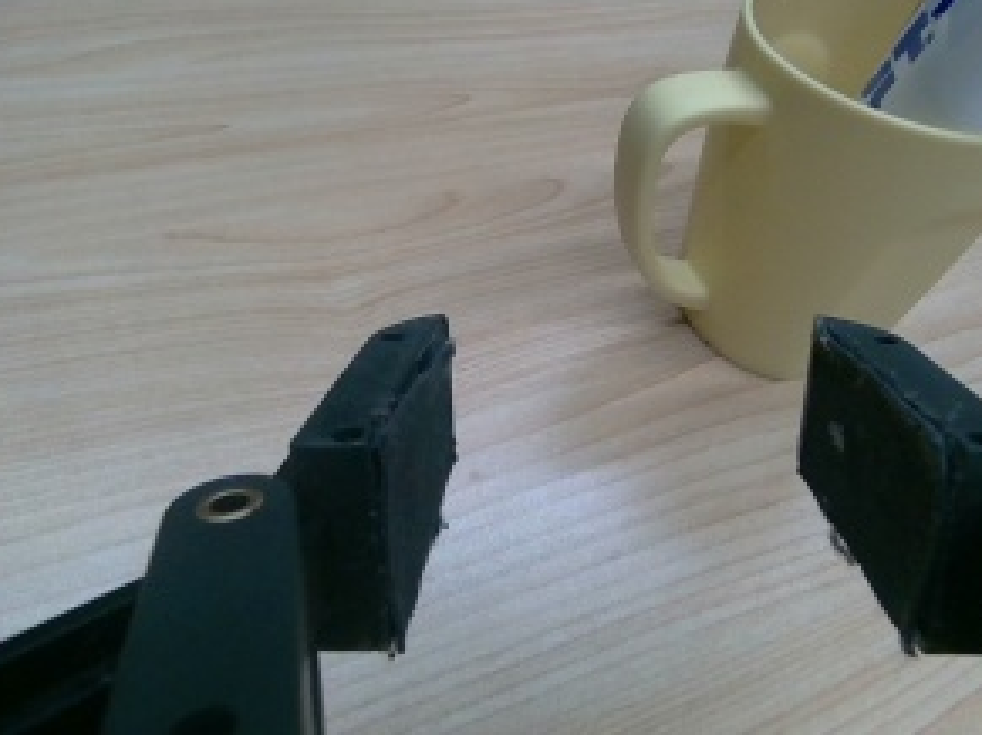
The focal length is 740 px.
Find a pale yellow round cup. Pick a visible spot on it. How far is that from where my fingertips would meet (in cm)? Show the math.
Where the fingertips would meet: pixel (623, 379), depth ≈ 11.4 cm
Pale yellow round cup: pixel (852, 197), depth ≈ 17.6 cm
Forward = object depth − fingertip depth = 17.6 − 11.4 = 6.2 cm
Right of the fingertips ≈ 6.0 cm
Down from the fingertips ≈ -4.0 cm
Distance = √(forward² + right² + down²) = √(6.2² + 6.0² + (-4.0)²) = 9.5 cm
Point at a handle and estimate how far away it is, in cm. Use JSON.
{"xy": [686, 102], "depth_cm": 17.4}
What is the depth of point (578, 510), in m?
0.201
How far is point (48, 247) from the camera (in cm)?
23.0
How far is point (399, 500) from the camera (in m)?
0.078
